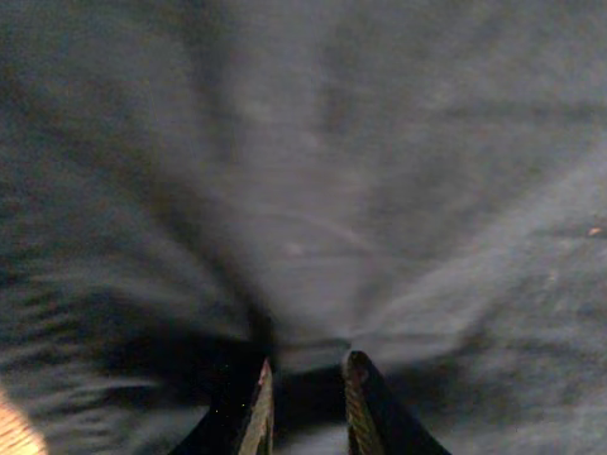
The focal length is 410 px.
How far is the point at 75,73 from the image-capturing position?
0.212 feet

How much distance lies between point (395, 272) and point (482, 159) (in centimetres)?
3.1

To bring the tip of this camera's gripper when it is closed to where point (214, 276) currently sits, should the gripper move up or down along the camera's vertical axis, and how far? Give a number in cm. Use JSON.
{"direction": "up", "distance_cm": 2.4}

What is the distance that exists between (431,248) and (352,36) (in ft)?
0.161

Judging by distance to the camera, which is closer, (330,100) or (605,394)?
(330,100)

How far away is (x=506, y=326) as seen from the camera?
11.2 cm

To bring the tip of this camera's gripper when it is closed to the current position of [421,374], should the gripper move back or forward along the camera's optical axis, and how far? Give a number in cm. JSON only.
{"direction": "forward", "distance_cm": 1.9}

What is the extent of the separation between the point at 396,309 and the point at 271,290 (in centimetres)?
3.2

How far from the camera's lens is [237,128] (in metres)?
0.071

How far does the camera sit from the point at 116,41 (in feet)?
0.206

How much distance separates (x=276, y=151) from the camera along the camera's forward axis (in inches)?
2.93

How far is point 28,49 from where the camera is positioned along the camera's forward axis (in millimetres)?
62

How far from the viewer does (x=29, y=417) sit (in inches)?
3.53

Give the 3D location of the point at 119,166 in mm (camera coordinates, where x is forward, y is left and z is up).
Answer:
(73, 32, 11)

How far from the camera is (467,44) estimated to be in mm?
71

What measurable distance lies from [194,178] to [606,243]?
0.102 m

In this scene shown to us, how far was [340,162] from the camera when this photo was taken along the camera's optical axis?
78mm

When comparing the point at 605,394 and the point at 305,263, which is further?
the point at 605,394

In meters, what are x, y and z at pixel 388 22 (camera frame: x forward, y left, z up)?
(0.067, -0.014, 0.034)

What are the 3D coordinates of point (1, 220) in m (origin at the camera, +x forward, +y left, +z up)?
(0.075, 0.055, 0.001)

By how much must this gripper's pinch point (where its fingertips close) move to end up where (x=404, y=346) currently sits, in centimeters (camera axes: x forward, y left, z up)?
(1.2, -2.5, 0.2)

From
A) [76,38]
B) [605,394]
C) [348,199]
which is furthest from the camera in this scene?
[605,394]

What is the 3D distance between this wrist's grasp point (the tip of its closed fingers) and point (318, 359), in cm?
0.6

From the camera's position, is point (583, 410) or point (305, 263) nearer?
point (305, 263)

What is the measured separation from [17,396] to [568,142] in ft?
0.423

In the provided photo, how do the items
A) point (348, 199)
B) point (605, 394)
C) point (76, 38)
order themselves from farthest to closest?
point (605, 394)
point (348, 199)
point (76, 38)

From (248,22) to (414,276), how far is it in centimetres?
6.4
